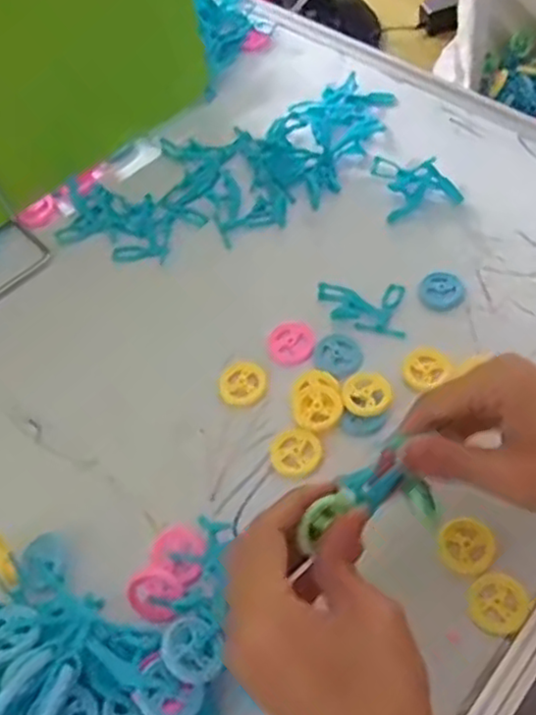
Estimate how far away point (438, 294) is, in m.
0.47
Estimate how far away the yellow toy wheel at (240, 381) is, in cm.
43.7
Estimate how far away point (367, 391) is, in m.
0.42
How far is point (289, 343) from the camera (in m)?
0.45
